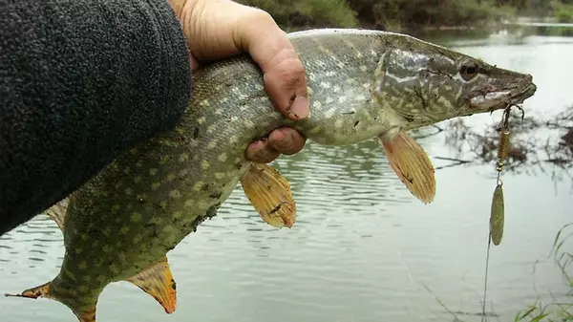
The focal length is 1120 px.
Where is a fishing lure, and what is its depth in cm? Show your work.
Pixel: (499, 183)
Opposite edges: (495, 245), (508, 106)
Size in the image = sqrt((508 - 495)^2 + (245 - 106)^2) = 140 px
True size ≈ 8.2 cm
Depth = focal length * true size / size in the image = 1120 * 8.2 / 140 = 65.6 cm
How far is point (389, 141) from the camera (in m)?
0.63
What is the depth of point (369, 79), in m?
0.63
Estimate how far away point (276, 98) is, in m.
0.60
